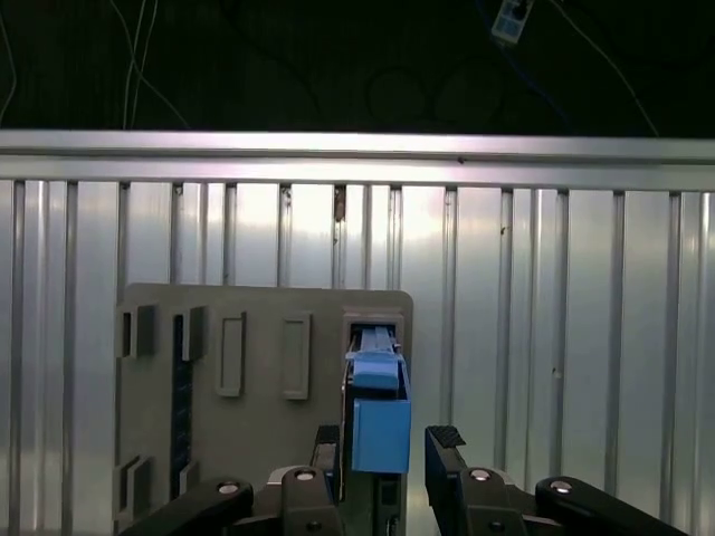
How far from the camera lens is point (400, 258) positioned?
1.047ft

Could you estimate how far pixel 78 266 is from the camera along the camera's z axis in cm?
32.5

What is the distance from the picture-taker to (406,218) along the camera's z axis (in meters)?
0.32

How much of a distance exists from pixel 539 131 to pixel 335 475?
120.1 cm

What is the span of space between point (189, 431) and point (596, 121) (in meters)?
1.22

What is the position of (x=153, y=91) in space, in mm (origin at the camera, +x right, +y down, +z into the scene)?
(-542, -493, 1177)

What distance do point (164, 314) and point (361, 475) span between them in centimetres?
20.9

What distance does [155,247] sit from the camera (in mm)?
323

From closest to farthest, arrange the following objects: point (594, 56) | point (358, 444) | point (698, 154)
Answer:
1. point (358, 444)
2. point (698, 154)
3. point (594, 56)

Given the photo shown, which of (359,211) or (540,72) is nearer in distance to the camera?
(359,211)

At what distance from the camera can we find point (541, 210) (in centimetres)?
31.6

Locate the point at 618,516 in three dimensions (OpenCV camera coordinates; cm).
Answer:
(6.0, 5.6, 10.0)

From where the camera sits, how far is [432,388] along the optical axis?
317 mm

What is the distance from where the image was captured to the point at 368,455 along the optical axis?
160 millimetres

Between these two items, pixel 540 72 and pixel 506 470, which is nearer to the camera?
pixel 506 470

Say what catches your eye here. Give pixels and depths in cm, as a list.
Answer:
- matte grey plastic holder plate (257, 324): 31.3 cm

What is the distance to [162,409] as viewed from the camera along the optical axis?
12.45 inches

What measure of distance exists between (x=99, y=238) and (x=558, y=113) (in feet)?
3.78
